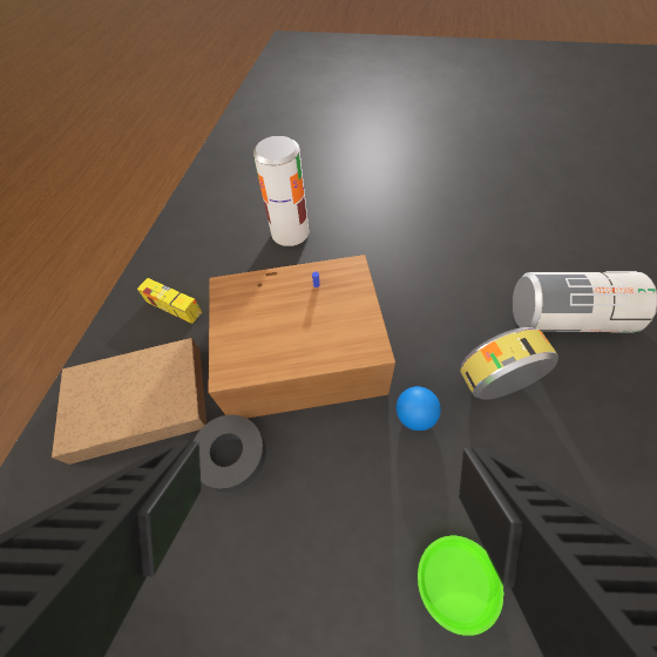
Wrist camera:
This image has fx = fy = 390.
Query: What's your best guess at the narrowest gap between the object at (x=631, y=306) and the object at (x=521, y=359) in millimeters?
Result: 24
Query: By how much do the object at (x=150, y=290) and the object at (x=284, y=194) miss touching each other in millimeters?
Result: 141
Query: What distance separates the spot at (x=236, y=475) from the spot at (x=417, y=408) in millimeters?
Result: 179
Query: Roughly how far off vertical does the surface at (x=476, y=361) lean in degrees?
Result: 29
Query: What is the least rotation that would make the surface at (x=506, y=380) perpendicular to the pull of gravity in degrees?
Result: 90
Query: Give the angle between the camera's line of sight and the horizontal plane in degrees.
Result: 58
